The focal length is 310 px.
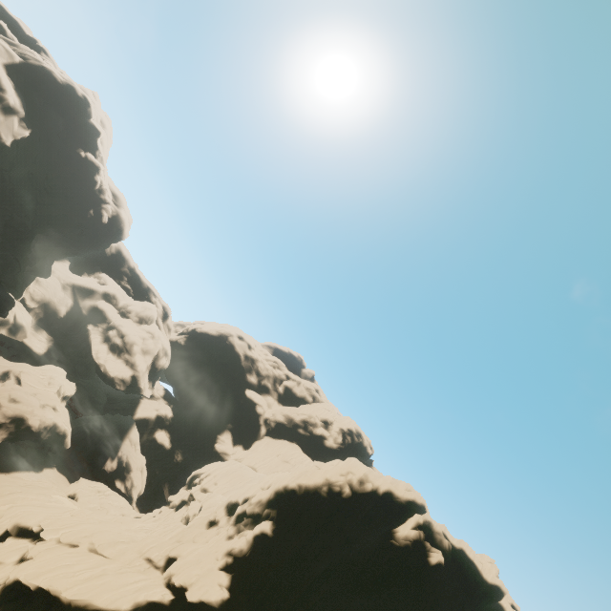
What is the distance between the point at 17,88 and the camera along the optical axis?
145 feet

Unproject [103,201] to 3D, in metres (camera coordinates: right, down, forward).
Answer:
(-42.07, -21.58, 63.66)

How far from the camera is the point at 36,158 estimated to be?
165 ft

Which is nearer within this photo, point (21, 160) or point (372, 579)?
point (372, 579)

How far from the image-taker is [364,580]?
25719 mm

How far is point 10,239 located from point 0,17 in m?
41.1

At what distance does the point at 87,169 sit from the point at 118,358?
4196 cm

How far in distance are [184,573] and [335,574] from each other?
12979 millimetres

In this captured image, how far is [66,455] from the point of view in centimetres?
5956

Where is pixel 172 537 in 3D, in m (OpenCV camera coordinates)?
(-13.84, 24.16, 31.75)

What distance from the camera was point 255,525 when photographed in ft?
99.1

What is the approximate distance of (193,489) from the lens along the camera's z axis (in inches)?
1853

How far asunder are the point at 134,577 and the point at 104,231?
61449mm

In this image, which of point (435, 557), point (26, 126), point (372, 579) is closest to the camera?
point (372, 579)

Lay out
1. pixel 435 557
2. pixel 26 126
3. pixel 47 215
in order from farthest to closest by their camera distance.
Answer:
1. pixel 47 215
2. pixel 26 126
3. pixel 435 557

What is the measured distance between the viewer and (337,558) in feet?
91.0

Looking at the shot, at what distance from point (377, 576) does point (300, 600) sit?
25.5 ft

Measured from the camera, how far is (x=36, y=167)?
51.1 meters

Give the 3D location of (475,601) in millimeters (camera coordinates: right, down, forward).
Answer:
(17109, 29761, 30672)

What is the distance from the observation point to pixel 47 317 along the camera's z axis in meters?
71.9

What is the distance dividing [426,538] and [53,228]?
72648 millimetres

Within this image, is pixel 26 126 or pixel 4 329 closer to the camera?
pixel 26 126

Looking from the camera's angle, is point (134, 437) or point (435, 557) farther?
point (134, 437)
